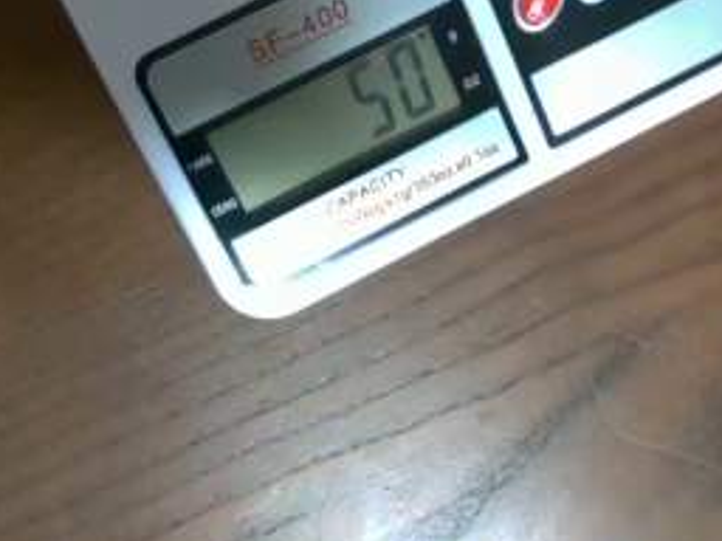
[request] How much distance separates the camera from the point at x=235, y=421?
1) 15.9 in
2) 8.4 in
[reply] 2)
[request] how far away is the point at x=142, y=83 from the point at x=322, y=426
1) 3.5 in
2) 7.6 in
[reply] 1)
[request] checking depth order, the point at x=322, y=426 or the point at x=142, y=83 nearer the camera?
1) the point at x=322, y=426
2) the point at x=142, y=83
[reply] 2)
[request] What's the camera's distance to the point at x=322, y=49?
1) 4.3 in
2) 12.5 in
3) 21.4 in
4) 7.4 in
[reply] 4)
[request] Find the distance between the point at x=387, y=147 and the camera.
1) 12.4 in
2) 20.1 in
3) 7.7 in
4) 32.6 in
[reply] 3)
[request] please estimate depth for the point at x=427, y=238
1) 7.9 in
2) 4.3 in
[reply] 1)
